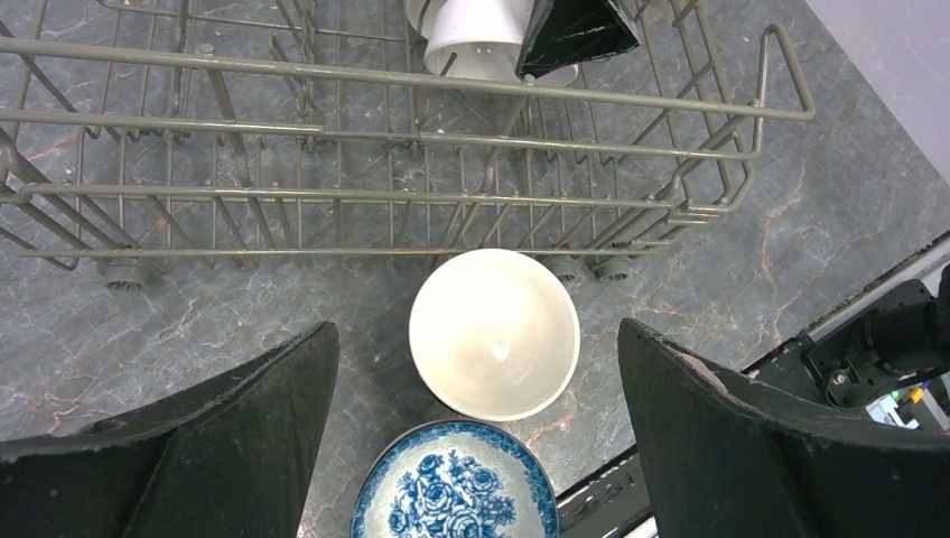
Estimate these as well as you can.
Exceeds 20 cm in width: the plain white bowl at (493,319)? (yes/no)
No.
Would you say the plain white bowl at (493,319) or the dish rack is farther from the camera?
The dish rack.
Work out how far the blue-and-white bowl at (456,484) is from the camera's viewpoint.
31.9 cm.
